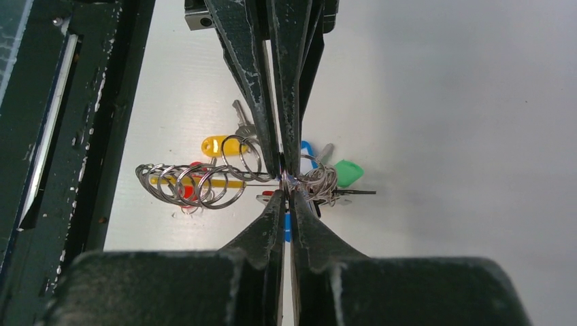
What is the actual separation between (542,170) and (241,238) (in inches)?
12.22

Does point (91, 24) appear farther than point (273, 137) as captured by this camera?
Yes

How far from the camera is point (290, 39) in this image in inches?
4.17

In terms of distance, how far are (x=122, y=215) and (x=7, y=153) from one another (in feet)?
0.51

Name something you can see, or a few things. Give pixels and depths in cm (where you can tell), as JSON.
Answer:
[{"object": "yellow-tagged key", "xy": [217, 144], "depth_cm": 30.4}, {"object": "green tag", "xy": [347, 172], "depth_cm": 28.5}, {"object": "red tag", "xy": [187, 194]}]

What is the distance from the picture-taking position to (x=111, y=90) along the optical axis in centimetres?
34.1

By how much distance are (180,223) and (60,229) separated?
0.13 metres

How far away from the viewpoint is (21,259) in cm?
30.0

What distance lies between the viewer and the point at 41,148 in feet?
1.06

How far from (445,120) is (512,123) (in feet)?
0.21

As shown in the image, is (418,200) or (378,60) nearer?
(418,200)

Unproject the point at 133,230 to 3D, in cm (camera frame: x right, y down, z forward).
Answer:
(-16.1, 6.9, 29.8)

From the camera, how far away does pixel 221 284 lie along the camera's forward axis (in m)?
0.03

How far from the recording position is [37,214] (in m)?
0.31

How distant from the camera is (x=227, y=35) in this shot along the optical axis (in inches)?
4.14

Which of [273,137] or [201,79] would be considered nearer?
[273,137]

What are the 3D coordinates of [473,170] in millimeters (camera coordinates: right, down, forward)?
(174, 7, 277)

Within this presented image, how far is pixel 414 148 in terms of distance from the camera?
287mm
